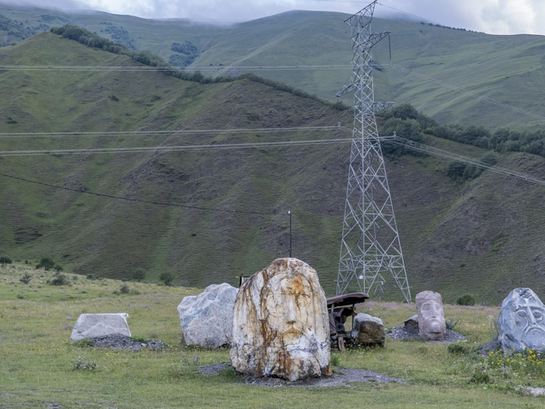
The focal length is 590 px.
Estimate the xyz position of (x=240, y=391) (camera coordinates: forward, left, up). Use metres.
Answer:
(16.29, 0.90, -5.20)

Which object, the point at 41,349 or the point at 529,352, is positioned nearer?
the point at 529,352

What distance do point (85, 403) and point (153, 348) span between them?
9.88m

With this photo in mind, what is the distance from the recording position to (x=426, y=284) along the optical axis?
2974 inches

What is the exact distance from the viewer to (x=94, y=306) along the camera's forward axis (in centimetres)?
3893

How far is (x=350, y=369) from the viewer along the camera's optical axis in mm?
19607

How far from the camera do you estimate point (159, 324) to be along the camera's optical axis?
32.7m

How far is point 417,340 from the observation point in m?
27.8

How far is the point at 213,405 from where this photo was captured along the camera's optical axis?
1466 centimetres

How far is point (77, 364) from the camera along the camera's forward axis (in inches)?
767

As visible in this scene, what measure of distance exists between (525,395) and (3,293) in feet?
133

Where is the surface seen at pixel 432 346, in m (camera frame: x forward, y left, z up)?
(25.04, -6.91, -6.13)

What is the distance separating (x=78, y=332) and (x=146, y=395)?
10.7 meters

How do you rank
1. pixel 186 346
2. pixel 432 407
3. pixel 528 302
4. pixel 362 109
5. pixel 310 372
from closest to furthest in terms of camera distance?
pixel 432 407 < pixel 310 372 < pixel 528 302 < pixel 186 346 < pixel 362 109

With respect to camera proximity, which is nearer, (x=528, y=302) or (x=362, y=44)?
(x=528, y=302)

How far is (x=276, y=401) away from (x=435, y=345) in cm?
1268

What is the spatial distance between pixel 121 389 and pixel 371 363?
9.01 metres

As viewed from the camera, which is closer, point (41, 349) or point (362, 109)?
point (41, 349)

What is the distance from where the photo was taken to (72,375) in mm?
18386

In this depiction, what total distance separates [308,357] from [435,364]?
19.2 ft

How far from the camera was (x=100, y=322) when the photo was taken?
83.4 feet

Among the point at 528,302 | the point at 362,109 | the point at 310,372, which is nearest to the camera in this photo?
the point at 310,372

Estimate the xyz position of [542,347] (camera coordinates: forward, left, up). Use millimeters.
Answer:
(20199, -9416, -4989)
